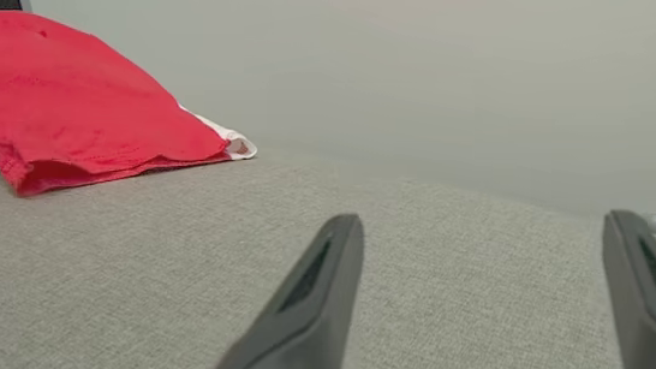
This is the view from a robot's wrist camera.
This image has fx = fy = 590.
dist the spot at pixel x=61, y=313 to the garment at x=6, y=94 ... 21.8 cm.
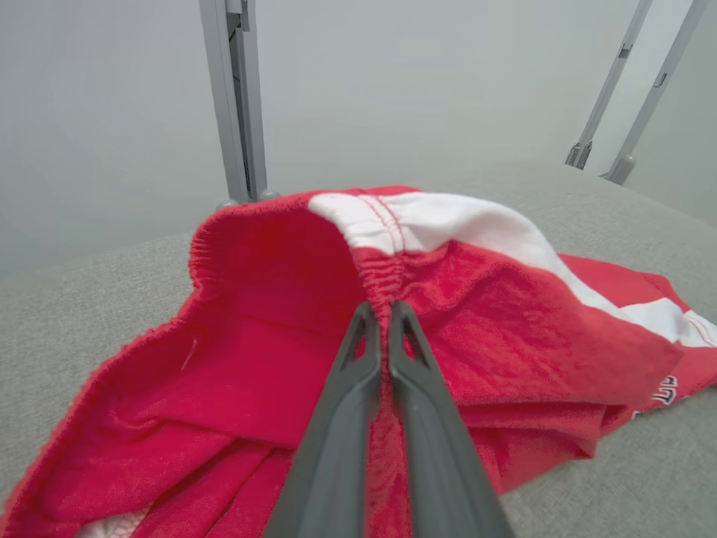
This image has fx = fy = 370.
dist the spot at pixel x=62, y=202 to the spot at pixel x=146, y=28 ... 22.9 cm.
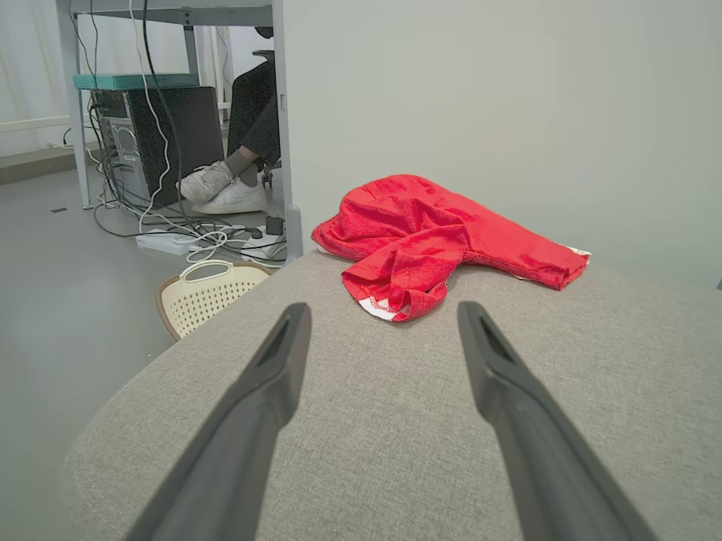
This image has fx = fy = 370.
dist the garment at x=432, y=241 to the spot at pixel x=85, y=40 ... 162.2 cm.
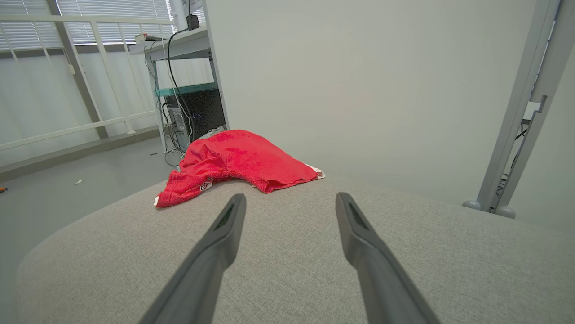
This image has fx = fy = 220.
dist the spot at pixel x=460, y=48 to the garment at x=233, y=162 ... 54.1 cm.
